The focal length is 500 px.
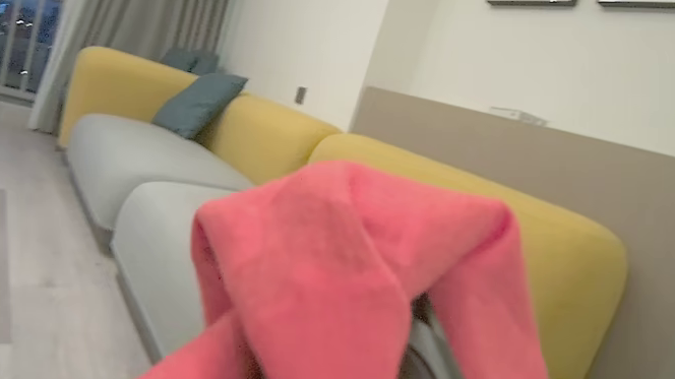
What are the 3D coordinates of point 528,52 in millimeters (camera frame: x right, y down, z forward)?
(772, -553, 1999)

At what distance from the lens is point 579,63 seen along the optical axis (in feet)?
5.914

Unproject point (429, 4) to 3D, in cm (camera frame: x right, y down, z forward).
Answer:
(45.9, -91.7, 247.0)

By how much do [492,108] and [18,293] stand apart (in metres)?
1.776

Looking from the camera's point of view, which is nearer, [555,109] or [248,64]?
[555,109]

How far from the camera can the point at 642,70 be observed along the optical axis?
1.604 meters

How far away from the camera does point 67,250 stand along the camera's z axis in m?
1.821

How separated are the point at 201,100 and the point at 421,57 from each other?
3.878 feet

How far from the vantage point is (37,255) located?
1.708 meters

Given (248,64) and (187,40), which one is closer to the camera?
(248,64)

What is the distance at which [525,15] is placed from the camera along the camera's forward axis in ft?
6.692

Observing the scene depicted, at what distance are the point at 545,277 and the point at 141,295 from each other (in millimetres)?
980

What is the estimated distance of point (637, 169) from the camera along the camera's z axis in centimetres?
122.3

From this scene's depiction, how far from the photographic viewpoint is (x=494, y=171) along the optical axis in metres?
1.575

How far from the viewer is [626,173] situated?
4.079 ft

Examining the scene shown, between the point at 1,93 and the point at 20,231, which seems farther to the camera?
the point at 1,93

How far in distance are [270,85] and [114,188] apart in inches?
59.27
